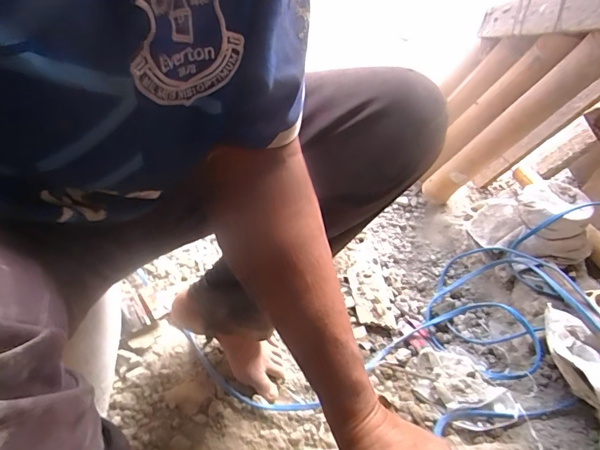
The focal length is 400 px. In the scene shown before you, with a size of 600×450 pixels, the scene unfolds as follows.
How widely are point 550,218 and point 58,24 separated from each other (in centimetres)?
80.4

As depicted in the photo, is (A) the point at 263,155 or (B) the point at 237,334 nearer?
(A) the point at 263,155

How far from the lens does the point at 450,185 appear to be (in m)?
0.943

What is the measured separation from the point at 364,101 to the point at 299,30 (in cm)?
18.4

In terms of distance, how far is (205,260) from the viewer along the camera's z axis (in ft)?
2.901

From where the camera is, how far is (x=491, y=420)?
62.5 cm

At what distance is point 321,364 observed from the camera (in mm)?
343

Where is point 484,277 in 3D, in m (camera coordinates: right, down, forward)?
(0.387, 0.107, 0.846)

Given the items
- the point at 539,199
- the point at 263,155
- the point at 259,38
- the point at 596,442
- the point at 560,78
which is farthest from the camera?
the point at 539,199

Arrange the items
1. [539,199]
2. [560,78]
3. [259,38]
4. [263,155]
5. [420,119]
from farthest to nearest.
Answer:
[539,199] → [560,78] → [420,119] → [263,155] → [259,38]

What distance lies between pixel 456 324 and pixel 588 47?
542 mm

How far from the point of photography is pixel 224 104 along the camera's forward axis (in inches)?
10.14

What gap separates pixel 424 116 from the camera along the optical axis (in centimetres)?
42.5

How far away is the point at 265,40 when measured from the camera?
23.7 cm

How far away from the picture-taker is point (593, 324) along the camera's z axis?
0.615 metres

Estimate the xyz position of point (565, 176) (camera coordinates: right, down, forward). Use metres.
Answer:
(0.766, -0.144, 1.144)

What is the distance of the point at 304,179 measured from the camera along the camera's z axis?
34.1cm

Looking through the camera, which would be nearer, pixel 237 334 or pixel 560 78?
pixel 237 334

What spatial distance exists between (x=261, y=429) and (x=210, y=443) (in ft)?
0.249

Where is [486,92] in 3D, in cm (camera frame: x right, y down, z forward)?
(40.1, -28.9, 84.7)

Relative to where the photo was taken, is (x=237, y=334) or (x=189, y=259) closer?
(x=237, y=334)

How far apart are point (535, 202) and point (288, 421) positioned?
0.587m
